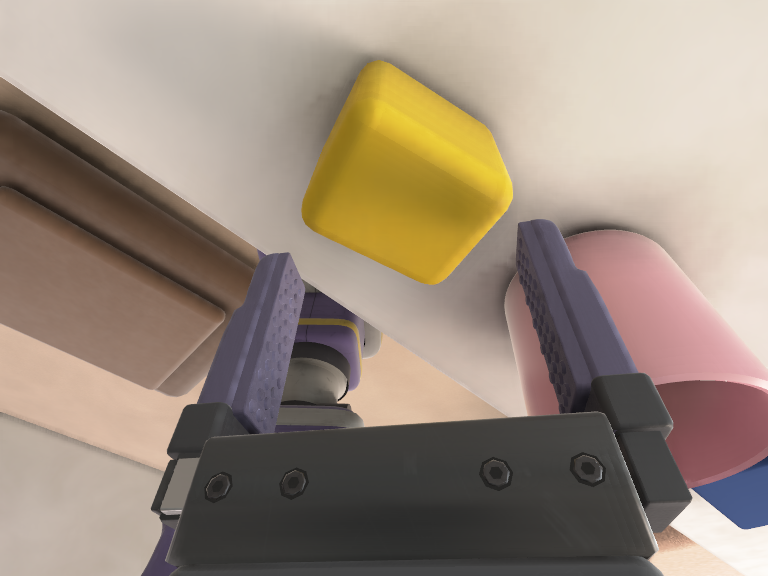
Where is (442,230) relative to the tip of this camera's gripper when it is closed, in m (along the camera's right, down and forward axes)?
(0.013, -0.009, 0.007)

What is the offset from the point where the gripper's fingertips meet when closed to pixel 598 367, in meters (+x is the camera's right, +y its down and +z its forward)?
(0.036, 0.025, -0.049)

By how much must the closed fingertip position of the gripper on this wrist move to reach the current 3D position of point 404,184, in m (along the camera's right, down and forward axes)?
(0.000, -0.022, -0.003)

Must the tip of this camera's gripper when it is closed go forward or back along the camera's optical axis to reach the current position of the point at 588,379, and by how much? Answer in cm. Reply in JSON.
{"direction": "back", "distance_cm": 4.9}

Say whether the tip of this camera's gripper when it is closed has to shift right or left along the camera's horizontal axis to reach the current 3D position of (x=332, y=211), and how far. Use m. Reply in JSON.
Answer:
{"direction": "left", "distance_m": 0.023}

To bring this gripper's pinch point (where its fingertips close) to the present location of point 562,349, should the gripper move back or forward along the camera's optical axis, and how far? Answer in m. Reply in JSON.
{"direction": "back", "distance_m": 0.043}

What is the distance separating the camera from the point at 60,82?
6.64 inches

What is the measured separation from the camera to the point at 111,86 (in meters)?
0.169

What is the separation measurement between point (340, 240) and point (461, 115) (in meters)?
0.067

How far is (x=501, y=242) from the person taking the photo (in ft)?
0.690

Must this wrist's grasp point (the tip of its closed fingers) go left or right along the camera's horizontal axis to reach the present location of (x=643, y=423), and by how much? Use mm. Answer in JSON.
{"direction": "right", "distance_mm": 39}

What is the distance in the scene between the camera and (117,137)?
0.600 ft

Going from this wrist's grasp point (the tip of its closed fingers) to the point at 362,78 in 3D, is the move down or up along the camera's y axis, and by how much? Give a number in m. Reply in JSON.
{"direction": "up", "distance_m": 0.060}

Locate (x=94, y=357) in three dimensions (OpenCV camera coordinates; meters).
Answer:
(-1.041, 0.250, 1.488)

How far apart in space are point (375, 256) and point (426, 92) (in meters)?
0.063

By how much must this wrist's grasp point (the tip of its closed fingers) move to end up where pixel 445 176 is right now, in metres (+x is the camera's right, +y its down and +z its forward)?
(0.012, -0.024, -0.006)

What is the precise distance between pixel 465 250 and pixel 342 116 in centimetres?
6.0

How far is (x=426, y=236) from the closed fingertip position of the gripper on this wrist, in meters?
0.014

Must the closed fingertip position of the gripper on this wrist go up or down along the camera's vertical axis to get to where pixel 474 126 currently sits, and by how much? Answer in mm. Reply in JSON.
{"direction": "up", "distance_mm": 51}

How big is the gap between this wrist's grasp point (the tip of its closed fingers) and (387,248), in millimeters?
14
